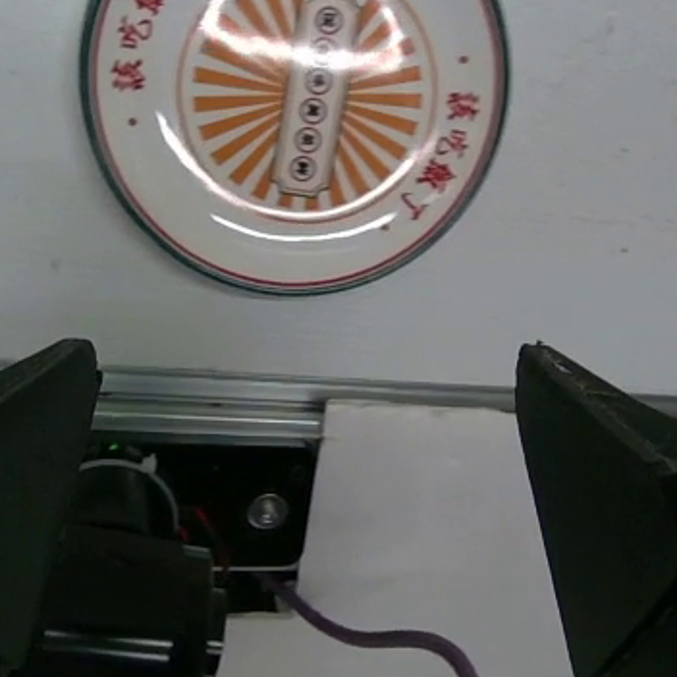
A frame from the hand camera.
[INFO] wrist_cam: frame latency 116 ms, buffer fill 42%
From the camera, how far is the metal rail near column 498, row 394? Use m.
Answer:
about 0.401 m
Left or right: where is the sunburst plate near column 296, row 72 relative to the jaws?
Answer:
left
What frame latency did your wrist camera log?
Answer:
The logged frame latency was 116 ms.
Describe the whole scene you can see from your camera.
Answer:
A round plate with an orange sunburst pattern and red Chinese characters lies on a pale surface. Below it are a silver metal strip, a white sheet or panel, and some dark machinery with a purple cable. Two dark gripper fingers reach in from the left and right sides.
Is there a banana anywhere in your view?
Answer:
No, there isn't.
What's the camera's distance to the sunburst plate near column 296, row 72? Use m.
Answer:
about 0.324 m
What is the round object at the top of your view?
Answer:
A decorated plate.
